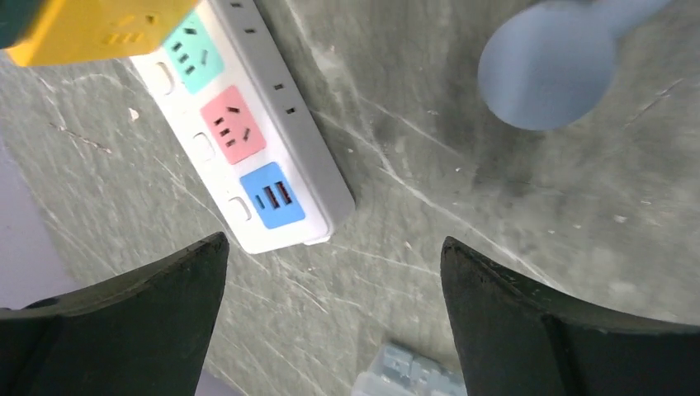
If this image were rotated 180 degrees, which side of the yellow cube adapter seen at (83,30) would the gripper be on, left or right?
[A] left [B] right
[A] left
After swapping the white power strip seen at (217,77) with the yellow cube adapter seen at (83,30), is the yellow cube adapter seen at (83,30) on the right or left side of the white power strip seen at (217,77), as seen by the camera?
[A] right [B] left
[A] right
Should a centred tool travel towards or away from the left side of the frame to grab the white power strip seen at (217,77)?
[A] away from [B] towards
[B] towards
